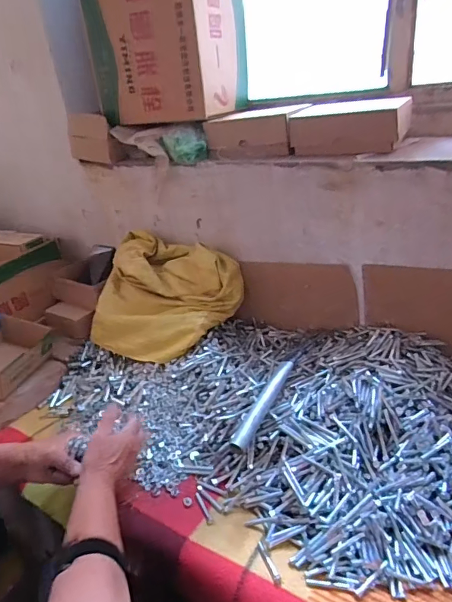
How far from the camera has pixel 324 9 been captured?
2.699 ft

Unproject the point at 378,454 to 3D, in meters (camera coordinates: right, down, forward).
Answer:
(0.220, 0.222, 0.627)

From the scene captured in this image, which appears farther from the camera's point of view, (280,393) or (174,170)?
(174,170)

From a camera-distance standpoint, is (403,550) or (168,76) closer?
(403,550)

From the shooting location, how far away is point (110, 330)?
0.926 meters

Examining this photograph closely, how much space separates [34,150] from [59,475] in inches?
34.68

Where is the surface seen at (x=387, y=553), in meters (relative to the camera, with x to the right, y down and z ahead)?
(0.201, 0.315, 0.539)

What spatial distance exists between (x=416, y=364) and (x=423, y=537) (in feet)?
0.864

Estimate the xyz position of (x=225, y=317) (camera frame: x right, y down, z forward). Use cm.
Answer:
(-0.1, 3.4, 89.5)

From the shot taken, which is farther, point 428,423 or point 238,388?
point 238,388

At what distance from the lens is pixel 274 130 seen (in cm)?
77.6

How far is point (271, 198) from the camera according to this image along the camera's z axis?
0.805m

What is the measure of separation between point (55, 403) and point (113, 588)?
1.714 ft

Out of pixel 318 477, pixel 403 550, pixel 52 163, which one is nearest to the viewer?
pixel 403 550

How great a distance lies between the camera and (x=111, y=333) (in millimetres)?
925

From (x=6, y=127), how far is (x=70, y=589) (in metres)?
1.143

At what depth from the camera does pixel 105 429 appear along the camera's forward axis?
63.2 cm

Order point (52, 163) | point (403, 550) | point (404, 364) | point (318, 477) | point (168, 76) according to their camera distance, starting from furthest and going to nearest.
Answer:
1. point (52, 163)
2. point (168, 76)
3. point (404, 364)
4. point (318, 477)
5. point (403, 550)

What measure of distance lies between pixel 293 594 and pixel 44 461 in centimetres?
39.7

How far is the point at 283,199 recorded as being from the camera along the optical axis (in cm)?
79.2

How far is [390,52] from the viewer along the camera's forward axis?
2.580 feet

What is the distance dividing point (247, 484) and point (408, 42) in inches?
31.50

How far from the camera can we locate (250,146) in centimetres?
81.1
